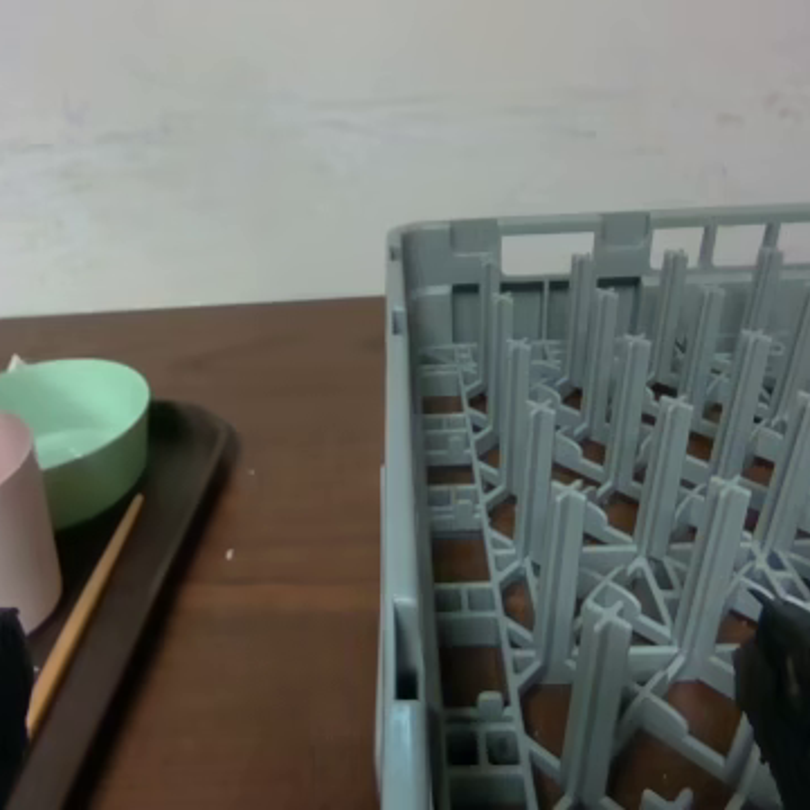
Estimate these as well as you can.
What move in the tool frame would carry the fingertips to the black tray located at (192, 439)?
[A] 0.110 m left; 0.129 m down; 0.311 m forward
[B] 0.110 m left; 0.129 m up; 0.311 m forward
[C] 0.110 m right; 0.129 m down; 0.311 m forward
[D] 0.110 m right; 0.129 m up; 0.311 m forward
[A] 0.110 m left; 0.129 m down; 0.311 m forward
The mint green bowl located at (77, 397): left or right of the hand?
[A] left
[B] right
[A] left
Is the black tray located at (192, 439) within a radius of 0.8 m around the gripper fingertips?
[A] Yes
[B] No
[A] Yes
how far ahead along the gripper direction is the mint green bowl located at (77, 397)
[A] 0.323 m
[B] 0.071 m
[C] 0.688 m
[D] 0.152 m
[A] 0.323 m
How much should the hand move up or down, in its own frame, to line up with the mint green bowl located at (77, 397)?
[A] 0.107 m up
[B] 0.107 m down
[B] 0.107 m down
